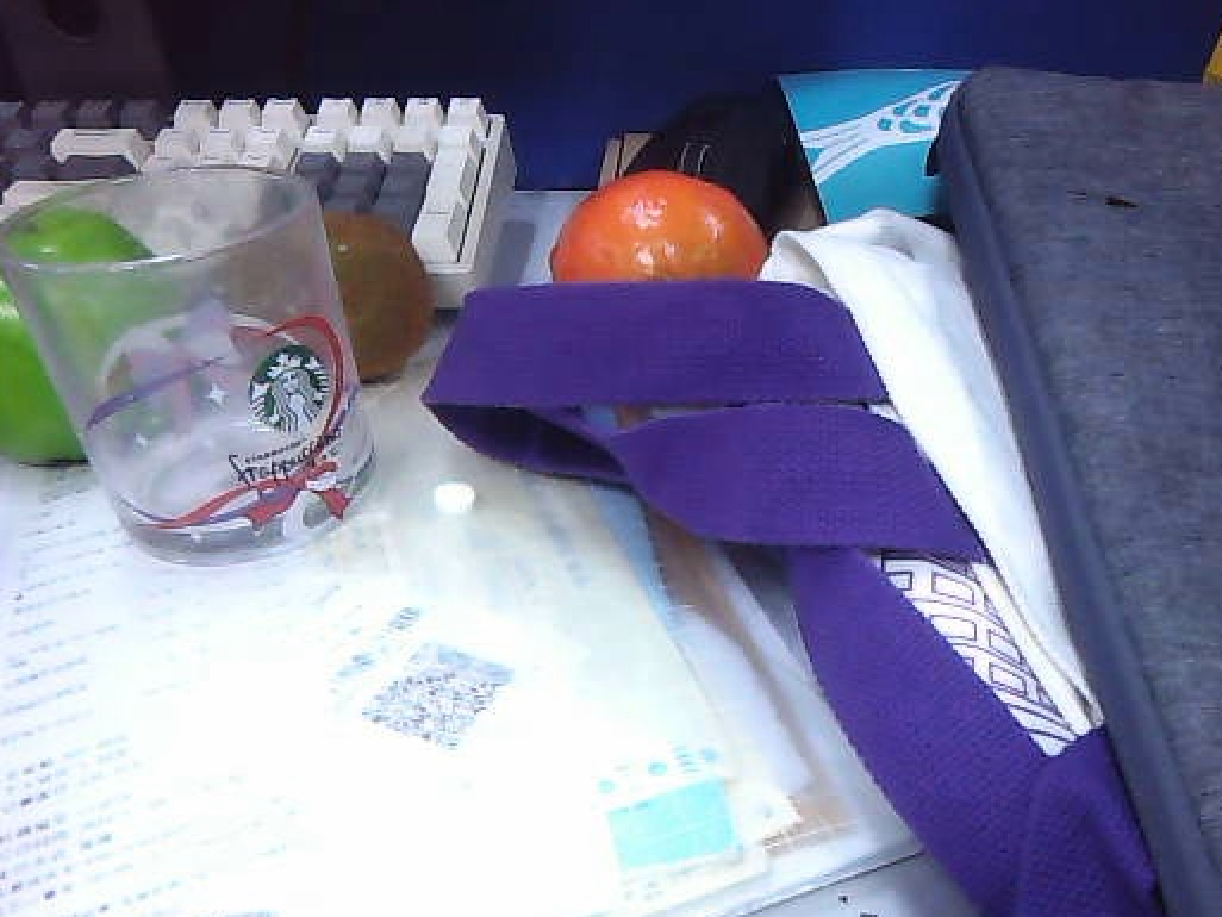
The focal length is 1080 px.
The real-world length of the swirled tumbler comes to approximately 11 cm.
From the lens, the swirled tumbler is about 27 cm away.
